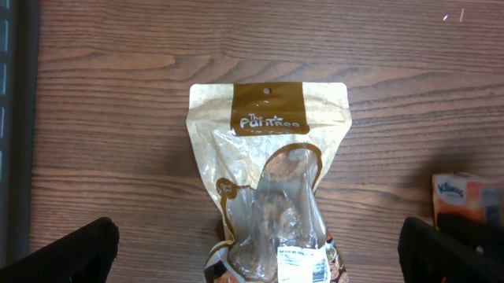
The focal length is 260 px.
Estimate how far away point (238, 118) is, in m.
0.231
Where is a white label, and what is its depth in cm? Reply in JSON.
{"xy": [303, 264], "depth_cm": 22.9}
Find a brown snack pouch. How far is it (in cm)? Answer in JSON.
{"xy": [268, 128], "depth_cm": 22.7}
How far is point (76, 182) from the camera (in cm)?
26.0
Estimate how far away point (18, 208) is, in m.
0.250
